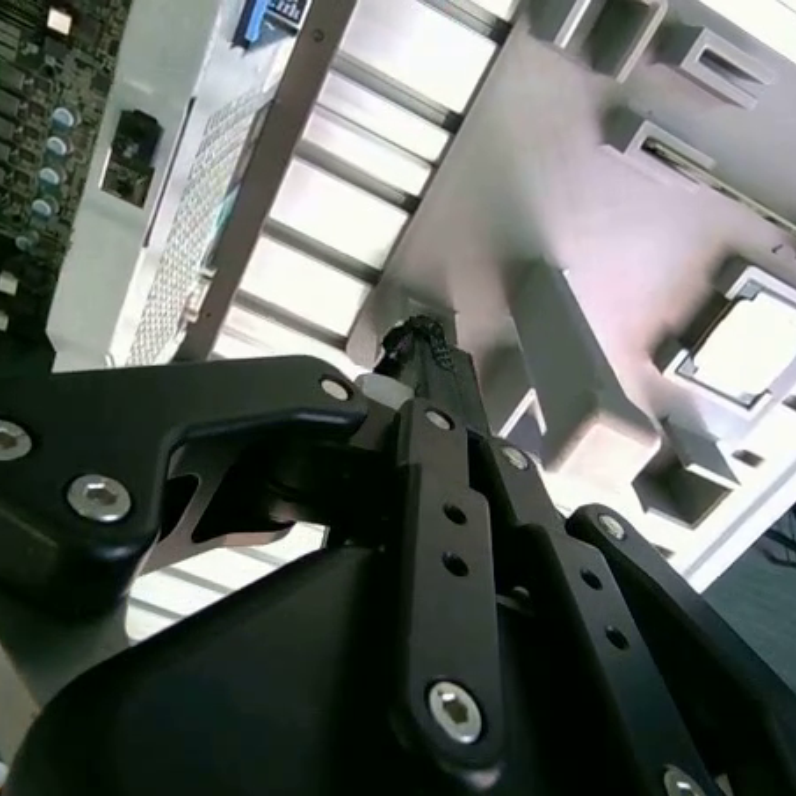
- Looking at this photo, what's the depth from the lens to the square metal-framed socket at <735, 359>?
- 34 cm or so.
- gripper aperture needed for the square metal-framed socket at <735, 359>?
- Looks like 6 cm.
